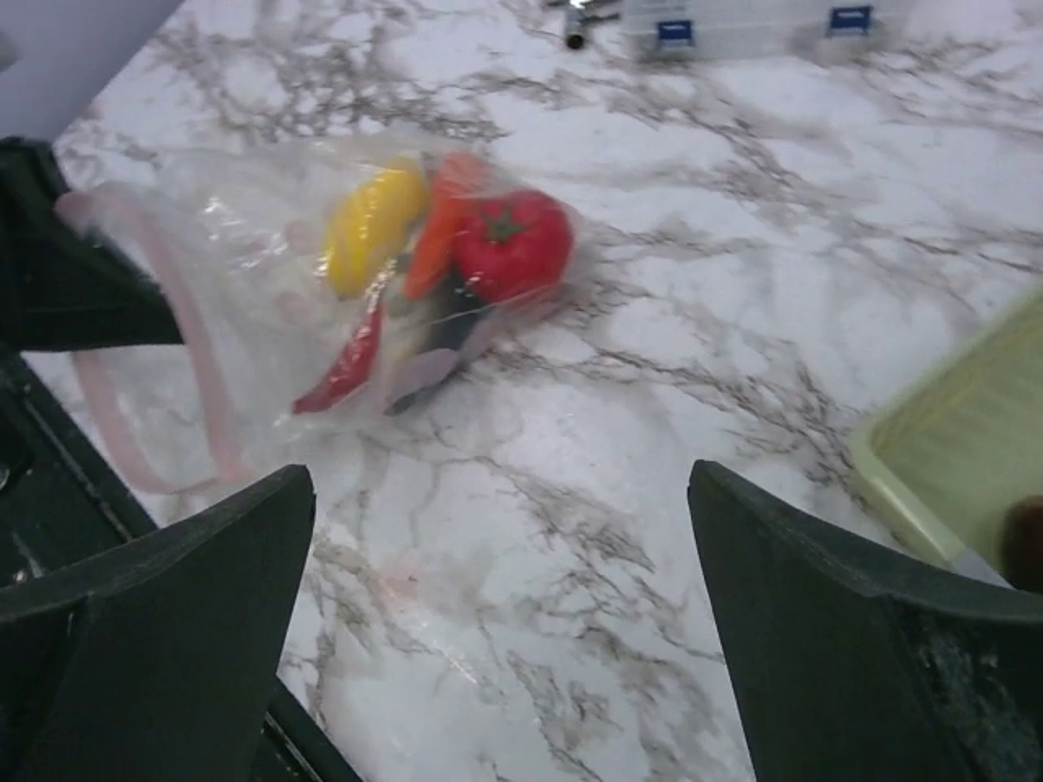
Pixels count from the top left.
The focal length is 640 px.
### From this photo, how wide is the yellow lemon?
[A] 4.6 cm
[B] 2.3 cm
A

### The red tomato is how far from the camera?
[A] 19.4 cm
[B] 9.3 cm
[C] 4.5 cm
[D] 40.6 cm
D

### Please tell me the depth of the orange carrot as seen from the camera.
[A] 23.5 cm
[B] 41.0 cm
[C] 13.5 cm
B

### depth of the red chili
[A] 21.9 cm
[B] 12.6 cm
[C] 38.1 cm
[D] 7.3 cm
C

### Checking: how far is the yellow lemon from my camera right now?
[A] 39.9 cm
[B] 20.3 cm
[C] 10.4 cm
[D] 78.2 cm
A

